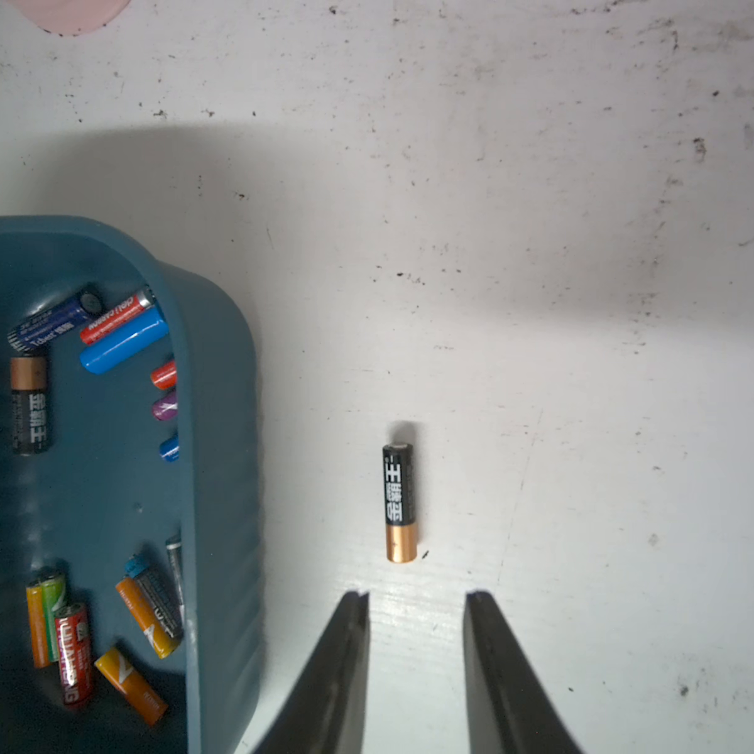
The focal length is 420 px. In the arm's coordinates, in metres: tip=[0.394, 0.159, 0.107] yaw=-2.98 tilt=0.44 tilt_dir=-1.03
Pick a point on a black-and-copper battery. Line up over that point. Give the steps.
Black-and-copper battery: pixel (399, 453)
Where the gripper would land: (445, 482)
Error right in the picture ≈ -0.020 m
Error up in the picture ≈ 0.013 m
Picture right, in the arm's axes = (cos(yaw), sin(yaw)) = (cos(-2.98), sin(-2.98)) = (-0.987, -0.161)
Picture up, in the arm's axes = (-sin(yaw), cos(yaw)) = (0.161, -0.987)
Move = error right × picture right + error up × picture up = -0.020 × (-0.987, -0.161) + 0.013 × (0.161, -0.987) = (0.022, -0.010) m
New position = tip + move = (0.394, 0.159) + (0.022, -0.010) = (0.416, 0.149) m
Length of the move = √(0.022² + (-0.010)²) = 0.024 m
Lined up before the move (within 0.02 m)? 0.024 ≥ 0.02, so no
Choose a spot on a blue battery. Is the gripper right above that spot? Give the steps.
Blue battery: pixel (55, 320)
Where the gripper would land: (445, 482)
Error right in the picture ≈ -0.191 m
Error up in the picture ≈ 0.068 m
Picture right, in the arm's axes = (cos(yaw), sin(yaw)) = (cos(-2.98), sin(-2.98)) = (-0.987, -0.161)
Picture up, in the arm's axes = (-sin(yaw), cos(yaw)) = (0.161, -0.987)
Move = error right × picture right + error up × picture up = -0.191 × (-0.987, -0.161) + 0.068 × (0.161, -0.987) = (0.199, -0.036) m
New position = tip + move = (0.394, 0.159) + (0.199, -0.036) = (0.593, 0.123) m
Length of the move = √(0.199² + (-0.036)²) = 0.202 m
Lined up (within 0.02 m)? 0.202 ≥ 0.02, so no
